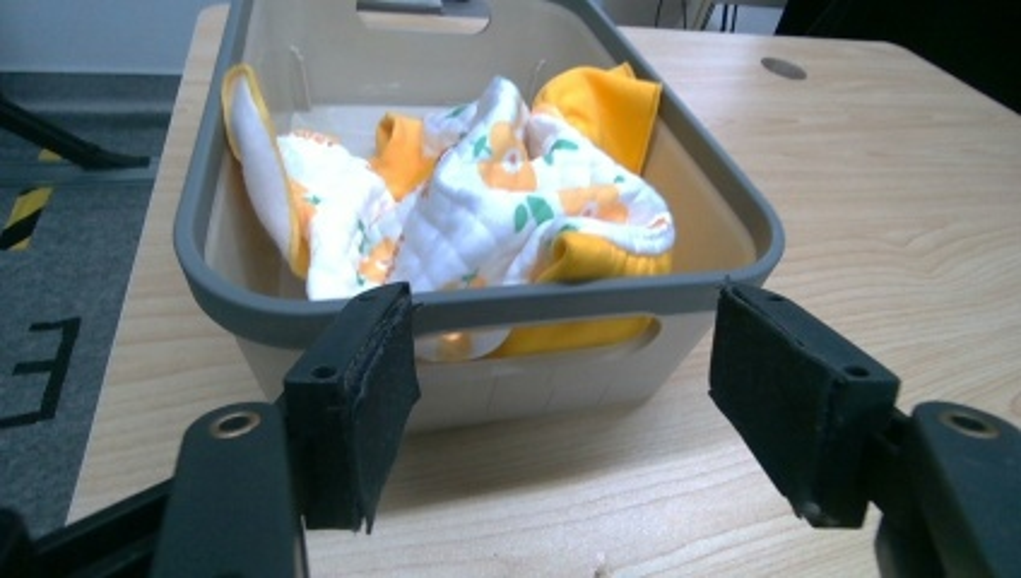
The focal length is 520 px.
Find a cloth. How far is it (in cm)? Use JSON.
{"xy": [490, 201], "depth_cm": 15.3}
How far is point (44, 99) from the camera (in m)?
1.23
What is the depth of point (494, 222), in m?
0.15
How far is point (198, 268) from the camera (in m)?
0.13
